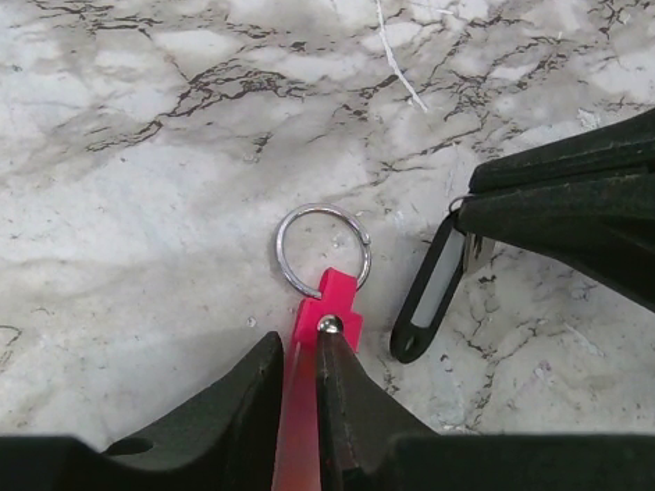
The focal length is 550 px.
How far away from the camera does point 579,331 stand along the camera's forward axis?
7.39 inches

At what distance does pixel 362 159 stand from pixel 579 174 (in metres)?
0.069

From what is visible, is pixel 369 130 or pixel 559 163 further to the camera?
pixel 369 130

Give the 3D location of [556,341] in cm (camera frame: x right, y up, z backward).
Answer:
(7.8, -3.3, -18.4)

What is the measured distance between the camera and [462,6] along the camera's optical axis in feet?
0.667

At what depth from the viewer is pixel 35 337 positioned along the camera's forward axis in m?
0.132

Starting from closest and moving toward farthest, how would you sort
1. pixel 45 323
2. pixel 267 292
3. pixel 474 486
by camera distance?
pixel 474 486
pixel 45 323
pixel 267 292

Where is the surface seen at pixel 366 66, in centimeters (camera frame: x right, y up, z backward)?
(1.3, 5.9, -18.3)

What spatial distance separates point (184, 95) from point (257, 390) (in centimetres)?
9.7

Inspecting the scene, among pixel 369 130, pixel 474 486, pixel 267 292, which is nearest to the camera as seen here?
pixel 474 486

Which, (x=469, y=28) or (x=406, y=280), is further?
(x=469, y=28)

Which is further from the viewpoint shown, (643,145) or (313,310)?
(313,310)

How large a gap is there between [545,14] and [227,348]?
0.582ft

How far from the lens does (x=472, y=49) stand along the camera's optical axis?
0.657 feet

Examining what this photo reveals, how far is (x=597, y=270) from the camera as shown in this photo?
14.1 centimetres

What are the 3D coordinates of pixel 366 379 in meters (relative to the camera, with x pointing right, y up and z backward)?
(0.008, -0.026, -0.104)

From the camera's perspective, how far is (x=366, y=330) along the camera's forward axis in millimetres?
162

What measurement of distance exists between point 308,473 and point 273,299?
0.158ft

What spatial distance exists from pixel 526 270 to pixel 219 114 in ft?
0.370

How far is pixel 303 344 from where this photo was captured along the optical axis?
149 millimetres

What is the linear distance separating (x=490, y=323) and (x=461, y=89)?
0.082 meters

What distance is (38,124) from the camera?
144 mm

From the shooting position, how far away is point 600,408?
18.3cm
